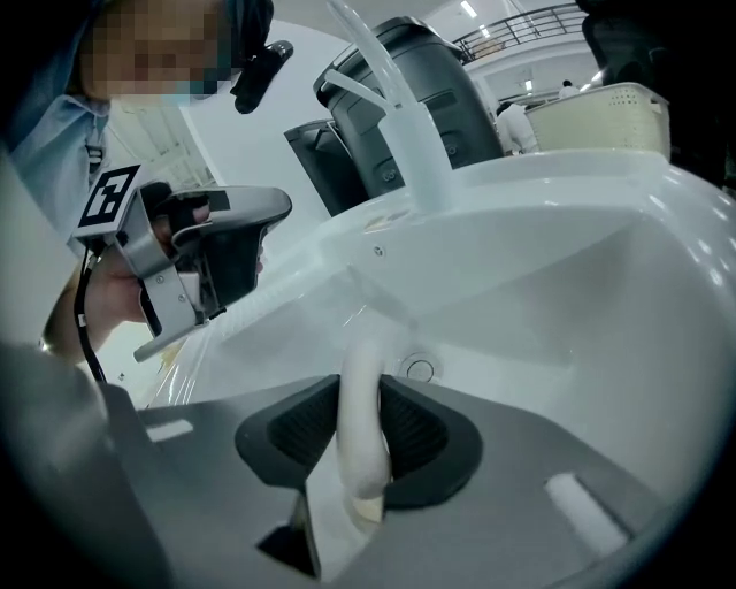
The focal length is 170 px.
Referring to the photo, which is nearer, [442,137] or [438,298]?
[438,298]

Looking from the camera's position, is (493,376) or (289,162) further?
(289,162)

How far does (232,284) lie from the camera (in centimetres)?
14.3

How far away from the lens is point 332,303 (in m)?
0.33

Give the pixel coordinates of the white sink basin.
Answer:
(552,300)

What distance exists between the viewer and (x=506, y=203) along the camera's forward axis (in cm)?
11.6

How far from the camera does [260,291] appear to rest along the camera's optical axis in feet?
1.29

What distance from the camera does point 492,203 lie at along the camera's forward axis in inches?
5.01

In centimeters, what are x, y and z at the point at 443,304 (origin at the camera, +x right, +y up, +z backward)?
(11.0, -2.0, -22.7)

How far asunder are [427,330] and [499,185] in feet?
0.71

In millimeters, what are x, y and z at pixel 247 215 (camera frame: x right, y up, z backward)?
(-96, 62, -122)

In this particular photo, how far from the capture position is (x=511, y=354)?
0.17 meters

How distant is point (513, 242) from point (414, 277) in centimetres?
13.4

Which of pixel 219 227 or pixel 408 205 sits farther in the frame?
pixel 408 205

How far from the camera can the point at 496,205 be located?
4.79 inches

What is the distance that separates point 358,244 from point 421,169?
0.539ft

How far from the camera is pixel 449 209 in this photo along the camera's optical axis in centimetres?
16.2

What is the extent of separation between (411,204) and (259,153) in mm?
498
